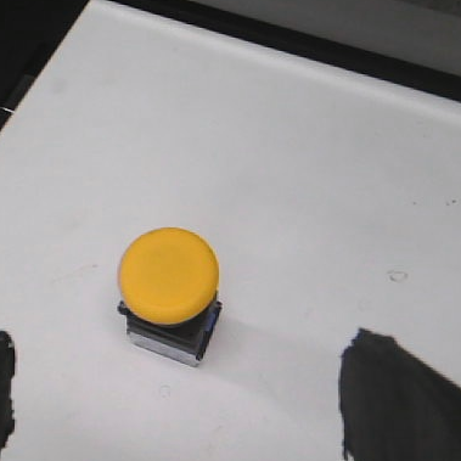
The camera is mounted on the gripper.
the yellow button near (168, 275) grip opening ... 4 centimetres.
the yellow button near (168, 275) depth (from camera) ... 22 centimetres.
